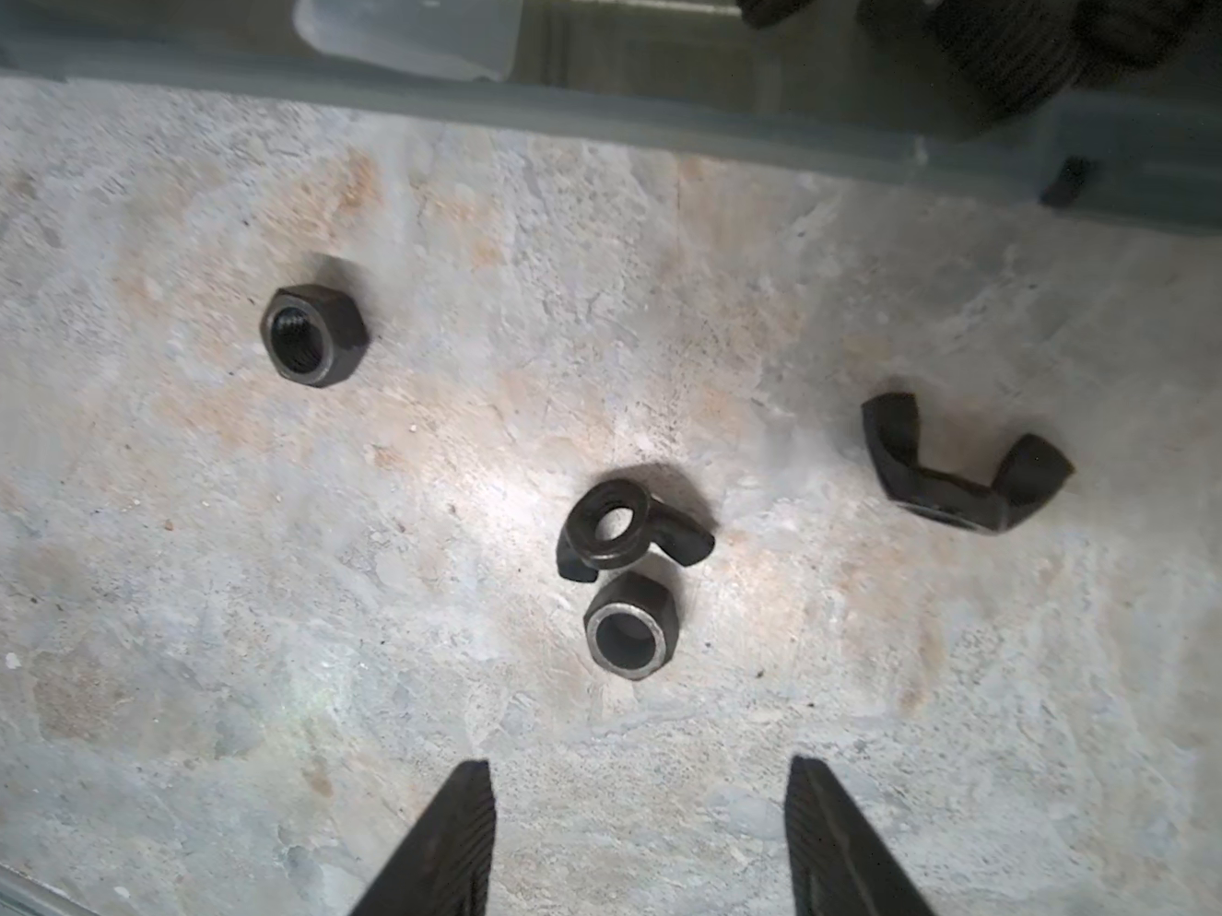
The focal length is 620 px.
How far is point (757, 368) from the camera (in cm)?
13.2
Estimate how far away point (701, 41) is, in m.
0.12
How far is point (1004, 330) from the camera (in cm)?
11.8
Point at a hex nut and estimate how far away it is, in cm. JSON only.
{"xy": [314, 333], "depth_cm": 15.2}
